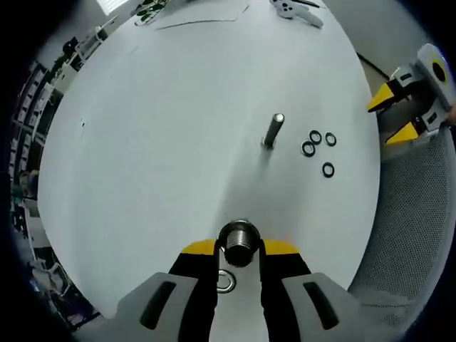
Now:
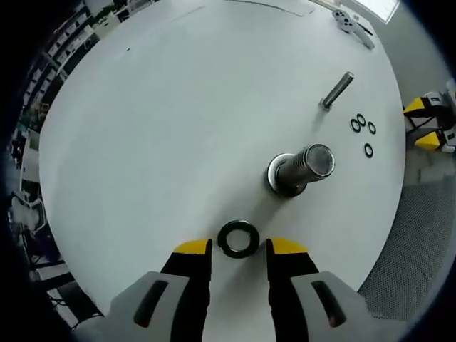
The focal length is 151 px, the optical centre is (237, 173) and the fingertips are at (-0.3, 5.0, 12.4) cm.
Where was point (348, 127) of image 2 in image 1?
[300, 154]
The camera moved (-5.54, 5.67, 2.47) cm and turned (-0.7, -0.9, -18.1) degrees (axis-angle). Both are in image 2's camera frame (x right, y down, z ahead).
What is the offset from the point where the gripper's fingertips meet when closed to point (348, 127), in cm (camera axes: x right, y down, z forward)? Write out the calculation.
Match in image 1: (300, 154)
Lens distortion: too large to triangulate
Depth ≈ 14.3 cm
Right of the camera ≈ 13.8 cm
Down from the camera ≈ -5.7 cm
From the fingertips = (right, down, depth) - fingertips = (13.8, -5.7, 14.3) - (-0.3, 5.0, 12.4) = (14.1, -10.7, 1.9) cm
If I closed now, would that point be between the fingertips? no
